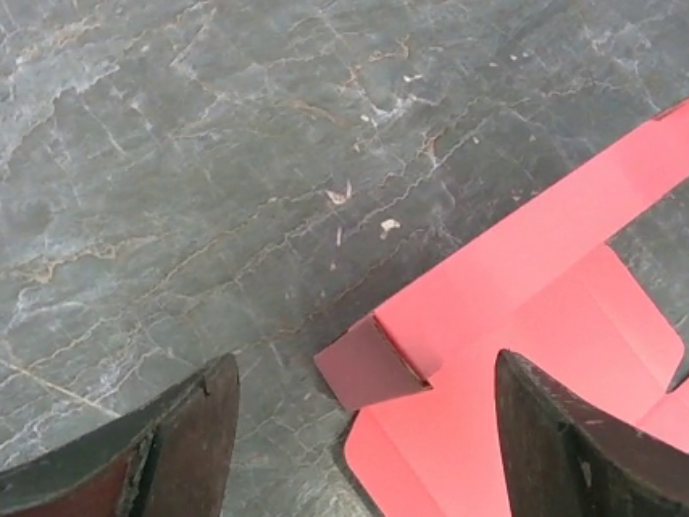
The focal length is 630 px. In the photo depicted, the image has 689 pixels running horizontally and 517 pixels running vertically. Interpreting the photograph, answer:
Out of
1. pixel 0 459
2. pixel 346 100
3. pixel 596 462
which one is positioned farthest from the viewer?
pixel 346 100

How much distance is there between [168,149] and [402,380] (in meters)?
0.143

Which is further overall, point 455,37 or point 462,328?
point 455,37

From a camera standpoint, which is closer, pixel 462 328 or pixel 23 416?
pixel 462 328

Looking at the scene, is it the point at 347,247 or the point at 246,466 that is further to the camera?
the point at 347,247

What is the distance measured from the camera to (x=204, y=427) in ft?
0.394

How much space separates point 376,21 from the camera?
304 millimetres

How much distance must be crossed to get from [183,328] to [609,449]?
0.589 ft

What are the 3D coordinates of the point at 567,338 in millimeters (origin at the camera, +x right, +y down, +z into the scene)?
(97, 35, 271)

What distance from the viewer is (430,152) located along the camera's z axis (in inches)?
11.30

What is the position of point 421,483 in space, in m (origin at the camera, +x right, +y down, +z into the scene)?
(0.030, 0.086, 0.236)

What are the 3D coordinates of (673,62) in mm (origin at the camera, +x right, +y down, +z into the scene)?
(180, -108, 342)

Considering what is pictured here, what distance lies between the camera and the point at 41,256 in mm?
235

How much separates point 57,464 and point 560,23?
0.326 meters

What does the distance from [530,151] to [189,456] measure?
0.237 m

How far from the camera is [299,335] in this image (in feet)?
0.807

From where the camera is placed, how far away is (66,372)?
0.224m

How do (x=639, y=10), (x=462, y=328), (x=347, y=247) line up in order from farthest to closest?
(x=639, y=10) > (x=347, y=247) > (x=462, y=328)

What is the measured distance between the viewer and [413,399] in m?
0.246

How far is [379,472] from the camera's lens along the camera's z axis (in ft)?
0.766

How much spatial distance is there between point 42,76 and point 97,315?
10.1cm

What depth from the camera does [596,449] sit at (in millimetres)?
86

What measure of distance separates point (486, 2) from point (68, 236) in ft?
0.752
